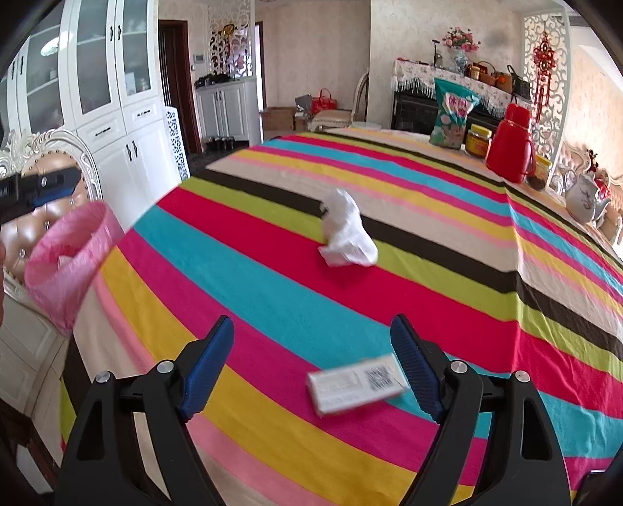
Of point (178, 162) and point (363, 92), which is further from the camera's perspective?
point (363, 92)

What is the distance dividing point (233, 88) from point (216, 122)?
55.5cm

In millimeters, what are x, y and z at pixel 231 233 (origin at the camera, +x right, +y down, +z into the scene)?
(-108, -31, 303)

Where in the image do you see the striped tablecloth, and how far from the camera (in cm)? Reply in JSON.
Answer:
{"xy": [428, 273], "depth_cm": 25.1}

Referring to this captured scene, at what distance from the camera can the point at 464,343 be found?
18.3 cm

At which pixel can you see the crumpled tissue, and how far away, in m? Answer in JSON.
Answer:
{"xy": [347, 238], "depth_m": 0.242}

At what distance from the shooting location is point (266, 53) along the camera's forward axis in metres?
2.941

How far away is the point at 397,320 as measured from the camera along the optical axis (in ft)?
0.350

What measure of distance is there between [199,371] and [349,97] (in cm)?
416.7

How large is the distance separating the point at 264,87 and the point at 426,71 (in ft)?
9.704

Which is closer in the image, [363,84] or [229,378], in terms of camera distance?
[229,378]

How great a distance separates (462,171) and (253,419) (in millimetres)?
642

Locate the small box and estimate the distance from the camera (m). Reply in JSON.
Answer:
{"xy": [356, 383], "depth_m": 0.149}

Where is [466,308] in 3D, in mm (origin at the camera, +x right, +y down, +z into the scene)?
(161, 54, 212)

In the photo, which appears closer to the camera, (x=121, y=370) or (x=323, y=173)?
(x=121, y=370)

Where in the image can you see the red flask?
(510, 144)

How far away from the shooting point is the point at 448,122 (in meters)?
0.578

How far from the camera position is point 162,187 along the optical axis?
164.8 centimetres

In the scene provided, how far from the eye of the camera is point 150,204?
1561 mm

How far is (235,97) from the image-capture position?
2.460m

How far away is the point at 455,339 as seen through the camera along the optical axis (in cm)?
18.7
